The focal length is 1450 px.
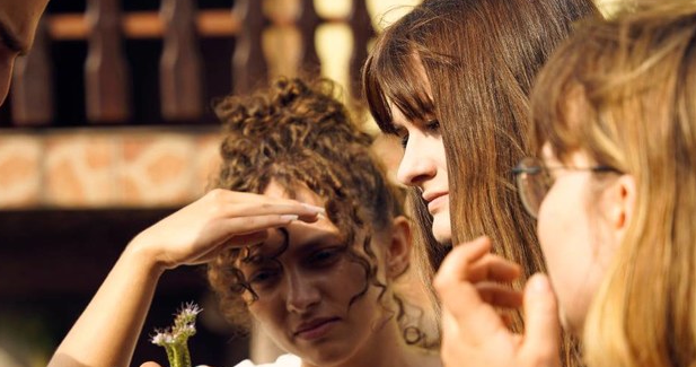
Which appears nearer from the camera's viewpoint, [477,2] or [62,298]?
[477,2]

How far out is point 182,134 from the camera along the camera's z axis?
16.4ft

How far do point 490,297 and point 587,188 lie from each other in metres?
0.17

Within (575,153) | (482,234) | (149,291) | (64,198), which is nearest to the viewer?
(575,153)

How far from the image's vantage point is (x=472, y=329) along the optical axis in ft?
5.01

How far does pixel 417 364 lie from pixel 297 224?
37 centimetres

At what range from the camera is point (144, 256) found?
2.36 m

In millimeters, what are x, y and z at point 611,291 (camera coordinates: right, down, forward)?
(256, 105, 1420)

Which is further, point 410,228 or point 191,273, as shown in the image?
point 191,273

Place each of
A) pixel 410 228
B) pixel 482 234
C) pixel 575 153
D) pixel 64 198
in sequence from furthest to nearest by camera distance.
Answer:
pixel 64 198 > pixel 410 228 > pixel 482 234 > pixel 575 153

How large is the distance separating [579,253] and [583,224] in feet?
0.10

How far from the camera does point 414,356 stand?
107 inches

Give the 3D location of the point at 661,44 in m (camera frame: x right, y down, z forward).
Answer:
(0.32, -0.14, 1.49)

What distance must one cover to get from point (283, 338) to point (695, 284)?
4.16 ft

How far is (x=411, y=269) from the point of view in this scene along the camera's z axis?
2.96m

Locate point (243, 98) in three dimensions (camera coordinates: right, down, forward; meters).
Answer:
(-0.21, -0.17, 2.90)

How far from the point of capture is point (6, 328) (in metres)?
5.55

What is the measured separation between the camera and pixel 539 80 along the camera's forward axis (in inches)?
62.7

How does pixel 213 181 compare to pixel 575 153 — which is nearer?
pixel 575 153

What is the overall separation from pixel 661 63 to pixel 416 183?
787 millimetres

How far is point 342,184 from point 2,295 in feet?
10.4

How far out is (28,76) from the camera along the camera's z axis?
4.98m

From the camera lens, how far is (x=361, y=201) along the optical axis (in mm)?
2697
